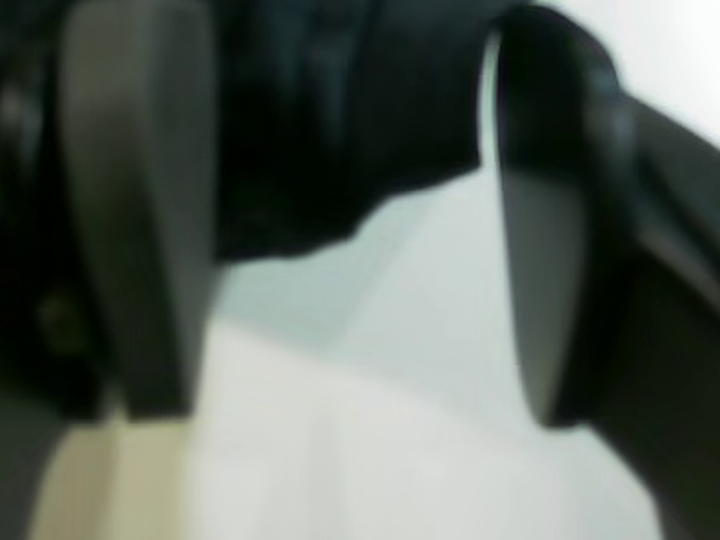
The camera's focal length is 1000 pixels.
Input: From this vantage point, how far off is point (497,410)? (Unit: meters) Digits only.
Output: 0.169
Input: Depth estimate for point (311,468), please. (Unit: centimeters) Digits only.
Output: 16.7
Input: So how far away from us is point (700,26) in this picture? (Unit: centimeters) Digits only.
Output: 17.5
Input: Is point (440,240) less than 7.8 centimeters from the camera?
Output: No
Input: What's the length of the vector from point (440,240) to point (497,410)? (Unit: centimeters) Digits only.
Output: 2.9
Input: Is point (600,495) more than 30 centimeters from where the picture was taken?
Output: No
